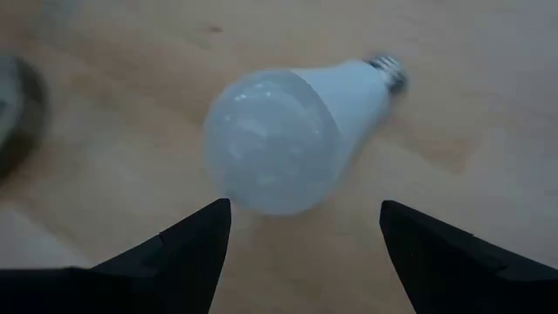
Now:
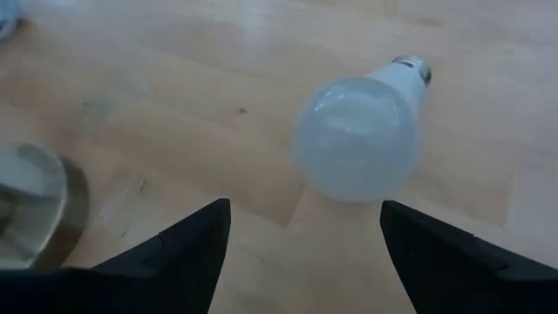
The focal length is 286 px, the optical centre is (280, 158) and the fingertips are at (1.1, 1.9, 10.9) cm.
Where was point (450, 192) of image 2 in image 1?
[411, 137]
